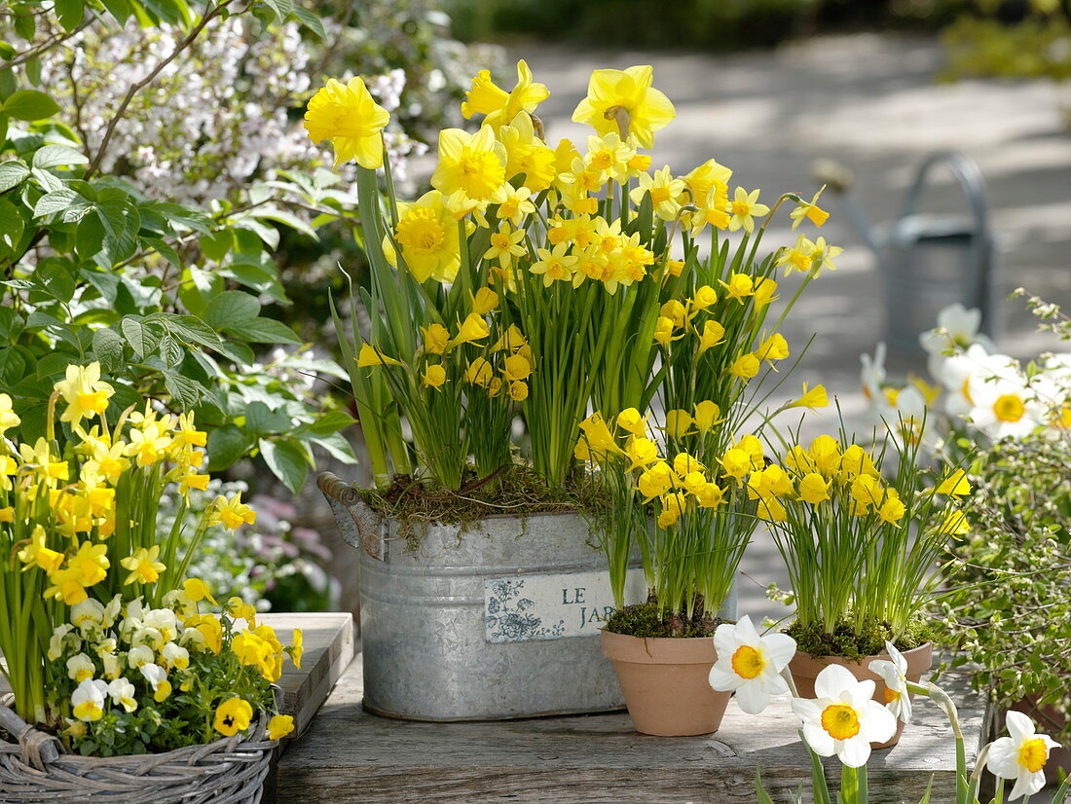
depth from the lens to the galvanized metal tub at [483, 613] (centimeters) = 167
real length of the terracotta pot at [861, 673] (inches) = 4
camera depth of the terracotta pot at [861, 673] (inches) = 63
